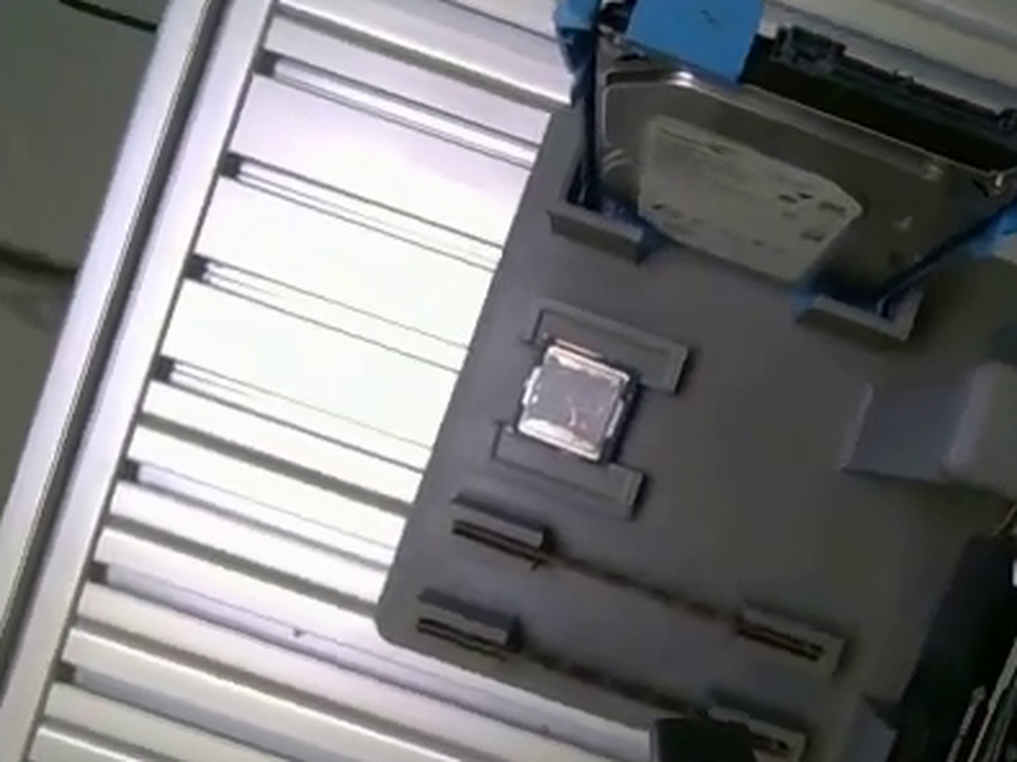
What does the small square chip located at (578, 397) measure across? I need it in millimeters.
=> 36mm
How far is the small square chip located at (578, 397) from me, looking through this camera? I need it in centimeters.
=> 35.4cm
